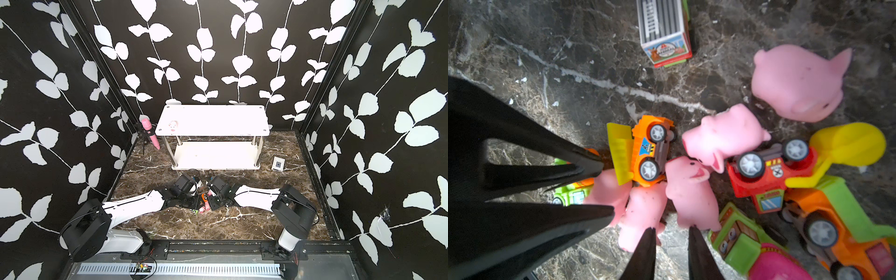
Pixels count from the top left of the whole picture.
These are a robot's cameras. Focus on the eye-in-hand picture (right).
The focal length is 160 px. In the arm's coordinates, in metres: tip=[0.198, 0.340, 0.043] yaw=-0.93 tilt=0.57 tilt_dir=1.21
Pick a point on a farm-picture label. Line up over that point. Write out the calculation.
Farm-picture label: pixel (664, 51)
Where the gripper would land: (683, 212)
Gap right in the picture: about -0.005 m
Gap up in the picture: about 0.104 m
Picture right, in the arm's axes = (cos(yaw), sin(yaw)) = (cos(-0.93), sin(-0.93)) = (0.598, -0.802)
Picture up, in the arm's axes = (-sin(yaw), cos(yaw)) = (0.802, 0.598)
Move = gap right * picture right + gap up * picture up = -0.005 * (0.598, -0.802) + 0.104 * (0.802, 0.598) = (0.080, 0.066) m
Target = tip + move = (0.198, 0.340) + (0.080, 0.066) = (0.278, 0.406) m
Distance to move = sqrt(0.080^2 + 0.066^2) = 0.104 m
Lined up already (within 0.02 m)? 0.104 >= 0.02, so no
